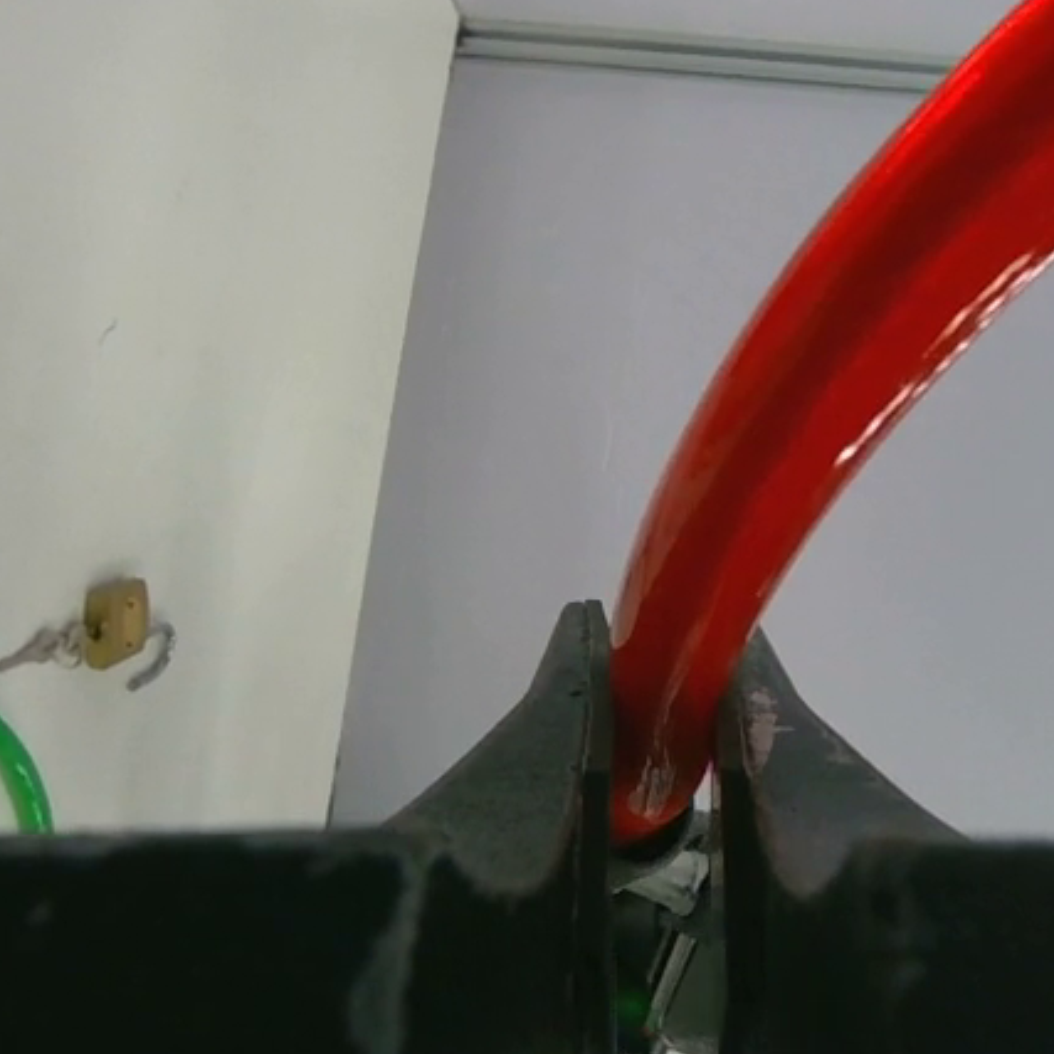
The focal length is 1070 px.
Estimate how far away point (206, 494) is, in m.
0.584
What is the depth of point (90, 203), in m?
0.460
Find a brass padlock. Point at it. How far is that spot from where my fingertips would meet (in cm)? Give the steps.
Where the fingertips would meet: pixel (672, 616), depth ~ 14.9 cm
Brass padlock: pixel (119, 613), depth ~ 49.5 cm
Ahead = object depth - fingertip depth = 49.5 - 14.9 = 34.6 cm
Right of the fingertips ~ -26.2 cm
Down from the fingertips ~ 4.2 cm
Total distance = sqrt(ahead**2 + right**2 + down**2) = sqrt(34.6**2 + (-26.2)**2 + 4.2**2) = 43.6 cm
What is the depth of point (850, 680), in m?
0.876
